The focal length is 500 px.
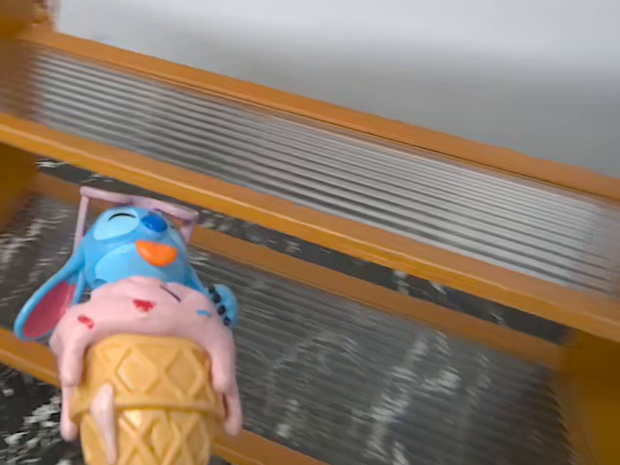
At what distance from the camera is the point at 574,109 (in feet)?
1.774

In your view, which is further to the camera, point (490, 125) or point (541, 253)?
point (490, 125)

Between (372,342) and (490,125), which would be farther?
(490,125)

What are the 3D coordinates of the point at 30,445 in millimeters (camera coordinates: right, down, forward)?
(-173, 127, 284)

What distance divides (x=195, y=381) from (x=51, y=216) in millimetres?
392

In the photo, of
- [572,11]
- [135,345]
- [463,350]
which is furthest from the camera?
[572,11]

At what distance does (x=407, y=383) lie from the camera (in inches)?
16.57

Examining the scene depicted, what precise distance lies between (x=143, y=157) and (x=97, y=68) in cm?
11.7

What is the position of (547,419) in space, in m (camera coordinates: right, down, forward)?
(0.158, 0.124, 0.437)

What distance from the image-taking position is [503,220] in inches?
12.98

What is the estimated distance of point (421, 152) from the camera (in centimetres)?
36.8

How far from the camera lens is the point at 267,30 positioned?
1.959 feet

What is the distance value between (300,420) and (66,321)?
0.957 feet

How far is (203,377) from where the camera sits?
9.4 centimetres

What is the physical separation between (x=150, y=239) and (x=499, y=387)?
38.7 centimetres

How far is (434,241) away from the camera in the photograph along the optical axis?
294mm

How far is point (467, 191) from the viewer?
346mm
